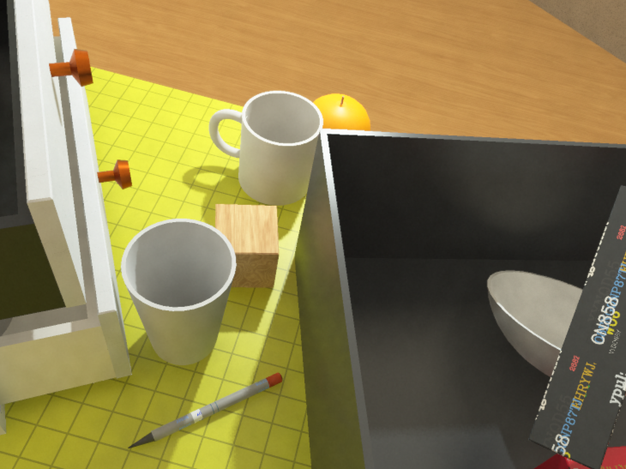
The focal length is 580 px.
i need the depth for the cup located at <180, 279> 49.7 cm
Pick the nearer of the spot at pixel <364, 120> and the pen located at <209, 410>. the pen located at <209, 410>
Determine whether the spot at pixel <142, 52> is positioned farther from the camera than the mug located at <269, 160>. Reply YES or NO. YES
At what distance from the camera does the cube located at <251, 242> appear? 51.5 cm
What's the range from the camera to the spot at pixel <532, 382>? 53.0 cm
I'd like the distance from the camera to the spot at pixel <285, 203>. 62.0 cm
Tell me how far into the scene the spot at pixel <297, 97> sits, measured from the camera. 59.9 cm
Need depth of the spot at pixel <90, 248> from the camera. 41.7 cm
